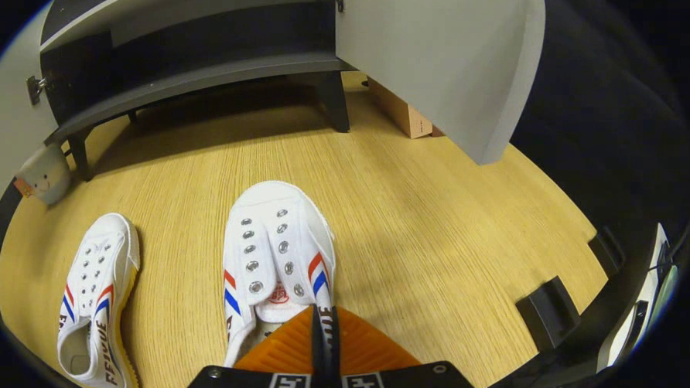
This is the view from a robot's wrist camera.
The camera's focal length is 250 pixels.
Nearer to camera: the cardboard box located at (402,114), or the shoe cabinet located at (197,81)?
The shoe cabinet
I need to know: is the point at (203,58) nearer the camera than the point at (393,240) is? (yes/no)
No
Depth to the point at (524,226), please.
Approx. 22.3 centimeters
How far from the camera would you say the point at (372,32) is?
Approx. 17.4 centimeters
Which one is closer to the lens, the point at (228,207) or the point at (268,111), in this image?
The point at (228,207)
